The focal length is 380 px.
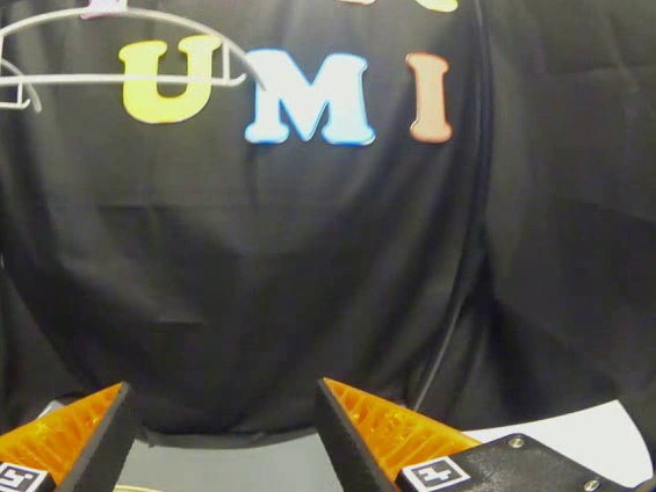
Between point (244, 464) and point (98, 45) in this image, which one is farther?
point (244, 464)

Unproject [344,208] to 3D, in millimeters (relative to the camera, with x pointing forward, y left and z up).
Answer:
(961, -44, 109)

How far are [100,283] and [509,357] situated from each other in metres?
1.18

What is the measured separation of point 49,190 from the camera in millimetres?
809

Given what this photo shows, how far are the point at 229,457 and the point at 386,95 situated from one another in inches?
54.61

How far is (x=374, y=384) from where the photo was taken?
1.30m

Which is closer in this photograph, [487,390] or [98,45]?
[98,45]

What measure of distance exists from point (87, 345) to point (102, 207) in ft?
1.57

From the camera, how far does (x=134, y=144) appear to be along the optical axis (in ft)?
2.79

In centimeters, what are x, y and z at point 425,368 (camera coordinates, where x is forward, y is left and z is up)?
(130.4, -39.1, -51.4)

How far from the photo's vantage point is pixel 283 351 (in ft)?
3.47

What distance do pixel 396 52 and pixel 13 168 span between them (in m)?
1.22

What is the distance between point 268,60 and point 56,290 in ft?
3.16

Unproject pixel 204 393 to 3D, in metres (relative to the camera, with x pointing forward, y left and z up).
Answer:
(1.018, 0.347, -0.527)

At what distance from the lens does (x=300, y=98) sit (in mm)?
916

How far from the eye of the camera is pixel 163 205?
0.88m

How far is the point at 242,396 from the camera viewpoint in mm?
1069

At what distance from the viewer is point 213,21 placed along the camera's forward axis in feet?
2.83

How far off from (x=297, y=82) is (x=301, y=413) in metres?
1.21

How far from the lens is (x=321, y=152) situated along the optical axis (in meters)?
0.94

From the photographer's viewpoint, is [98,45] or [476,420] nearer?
[98,45]
